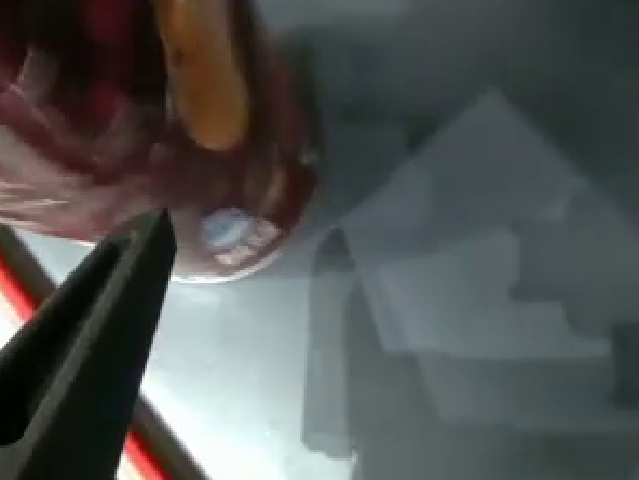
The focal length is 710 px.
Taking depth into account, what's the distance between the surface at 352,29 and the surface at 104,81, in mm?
150 mm
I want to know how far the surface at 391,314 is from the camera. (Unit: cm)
21.6 cm
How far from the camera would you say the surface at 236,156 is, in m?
0.162 m
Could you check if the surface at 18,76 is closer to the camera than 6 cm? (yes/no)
no
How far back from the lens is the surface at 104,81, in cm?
11.0 cm
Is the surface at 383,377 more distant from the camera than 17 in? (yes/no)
no
